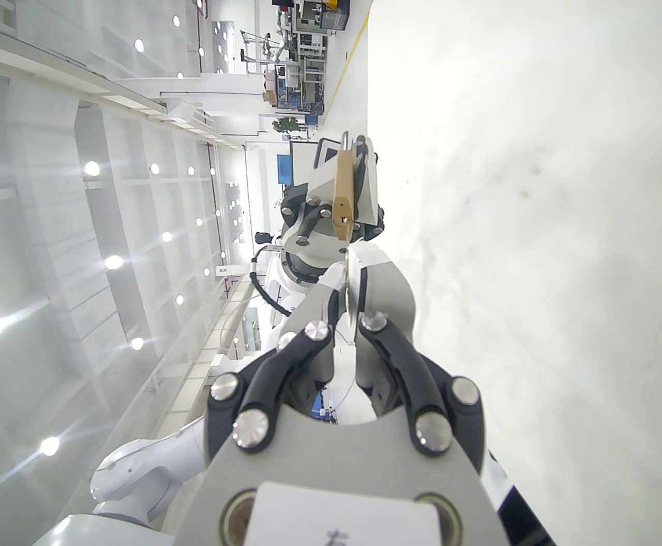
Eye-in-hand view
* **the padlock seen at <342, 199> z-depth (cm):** 17.3
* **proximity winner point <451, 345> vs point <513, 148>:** point <513, 148>
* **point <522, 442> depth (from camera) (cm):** 18.6
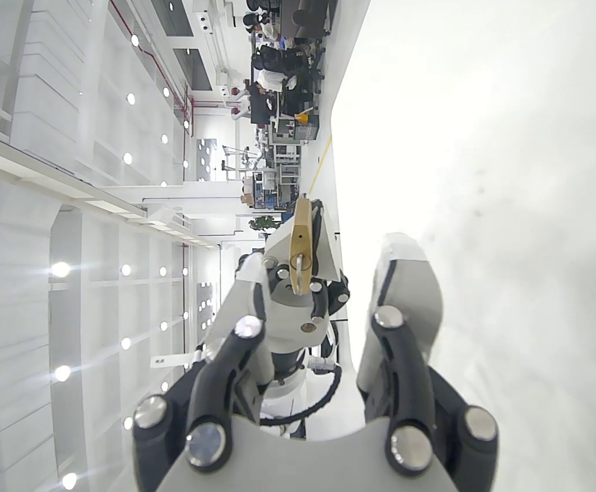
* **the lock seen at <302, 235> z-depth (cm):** 15.4
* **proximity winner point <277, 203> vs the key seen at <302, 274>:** key seen at <302, 274>
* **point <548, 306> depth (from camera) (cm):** 15.5
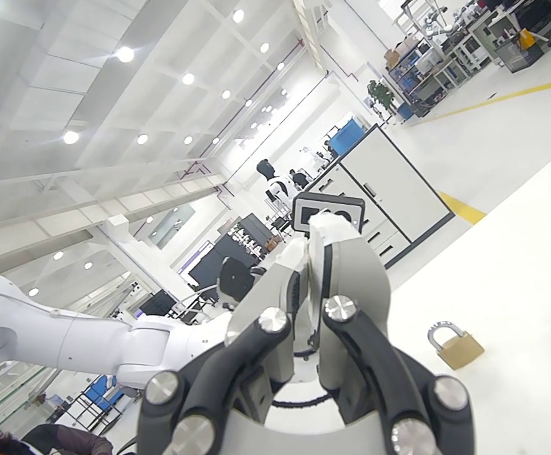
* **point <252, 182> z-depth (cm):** 537.2
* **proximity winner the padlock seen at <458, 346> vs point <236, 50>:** padlock seen at <458, 346>
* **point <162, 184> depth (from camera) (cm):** 562.5
